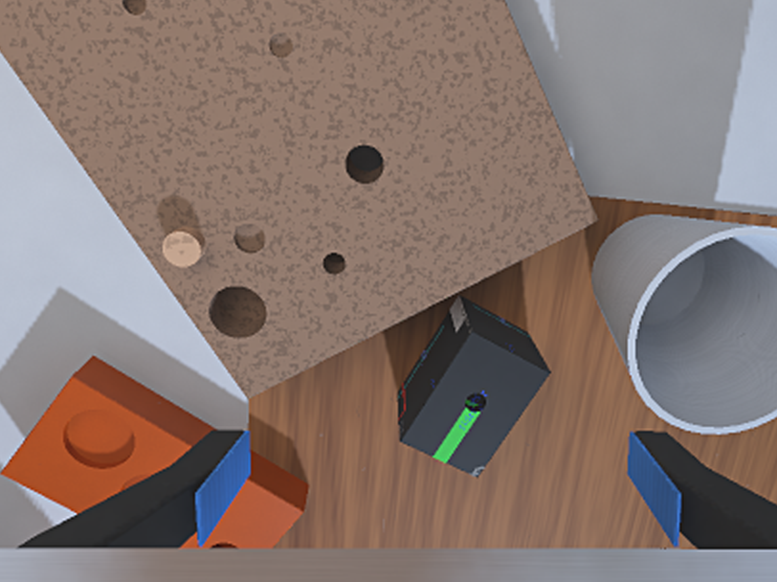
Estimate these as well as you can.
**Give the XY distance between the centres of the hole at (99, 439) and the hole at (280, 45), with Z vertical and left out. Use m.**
0.20

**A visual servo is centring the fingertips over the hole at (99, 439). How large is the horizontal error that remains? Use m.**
0.16

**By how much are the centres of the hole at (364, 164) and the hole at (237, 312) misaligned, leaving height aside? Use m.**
0.08

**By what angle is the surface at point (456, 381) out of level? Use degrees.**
0

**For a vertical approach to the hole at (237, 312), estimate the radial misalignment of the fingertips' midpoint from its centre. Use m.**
0.08

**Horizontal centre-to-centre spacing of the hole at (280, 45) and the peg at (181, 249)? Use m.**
0.09

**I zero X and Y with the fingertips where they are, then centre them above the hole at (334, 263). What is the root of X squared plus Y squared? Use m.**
0.04

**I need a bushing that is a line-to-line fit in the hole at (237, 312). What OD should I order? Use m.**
0.02

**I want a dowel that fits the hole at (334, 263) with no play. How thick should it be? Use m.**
0.01

